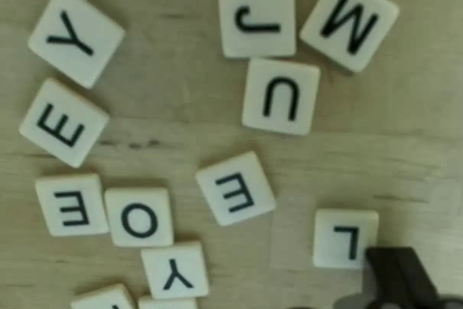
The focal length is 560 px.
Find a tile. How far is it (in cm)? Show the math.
Position in the image: (347, 24)
Edges: (317, 2), (380, 41)
Size in pixels = √((380 - 317)² + (41 - 2)²) = 74 px
True size ≈ 1.8 cm
Distance = focal length × true size / size in pixels = 560 × 1.8 / 74 = 13.6 cm
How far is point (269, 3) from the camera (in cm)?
13.8
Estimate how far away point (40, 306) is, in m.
0.187
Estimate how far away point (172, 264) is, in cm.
17.3
